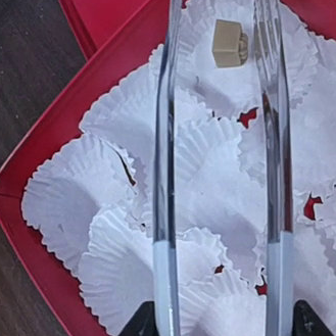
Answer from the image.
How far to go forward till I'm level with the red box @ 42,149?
Roughly 9.1 cm.
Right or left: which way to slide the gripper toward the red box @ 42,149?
Left.
